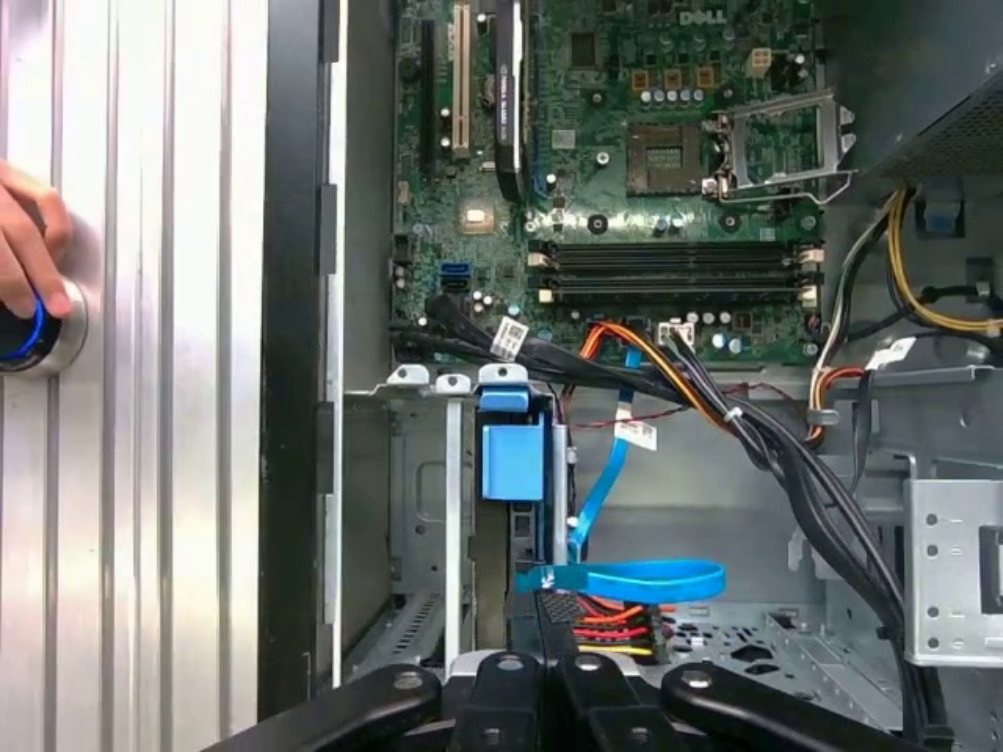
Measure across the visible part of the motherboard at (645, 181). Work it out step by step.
True size: about 23.1 cm
Endpoints: (397, 178), (805, 184)
Size in pixels = sqrt((805 - 397)^2 + (184 - 178)^2) = 408 px
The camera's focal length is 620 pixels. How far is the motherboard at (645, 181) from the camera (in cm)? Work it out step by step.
Depth = focal length * true size / size in pixels = 620 * 23.1 / 408 = 35.1 cm
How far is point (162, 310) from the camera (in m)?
0.40
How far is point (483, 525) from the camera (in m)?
0.22
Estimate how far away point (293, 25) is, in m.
0.21
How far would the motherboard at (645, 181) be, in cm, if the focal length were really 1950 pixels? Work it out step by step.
Depth = focal length * true size / size in pixels = 1950 * 23.1 / 408 = 110.4 cm
